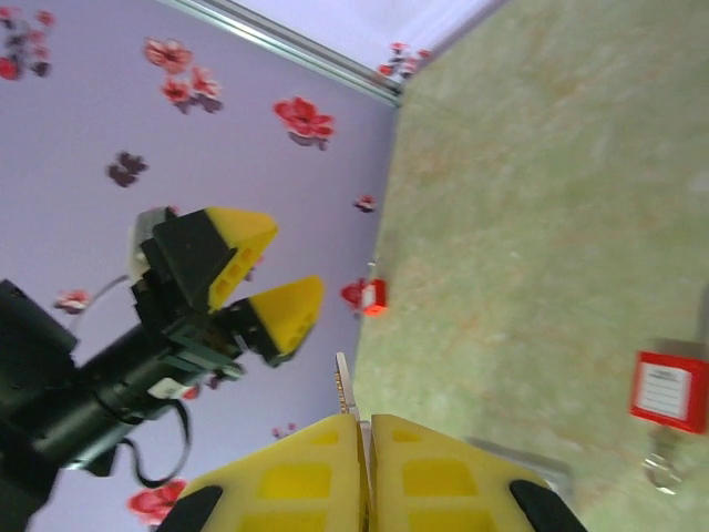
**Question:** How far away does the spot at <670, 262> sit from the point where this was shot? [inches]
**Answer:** 12.2 in

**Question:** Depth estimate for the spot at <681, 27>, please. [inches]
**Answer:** 13.6 in

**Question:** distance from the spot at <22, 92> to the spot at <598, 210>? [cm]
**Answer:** 74.3 cm

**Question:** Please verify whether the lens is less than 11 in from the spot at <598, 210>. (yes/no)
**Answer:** no

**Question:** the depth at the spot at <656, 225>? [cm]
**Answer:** 32.6 cm

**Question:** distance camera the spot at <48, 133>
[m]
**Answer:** 0.611 m

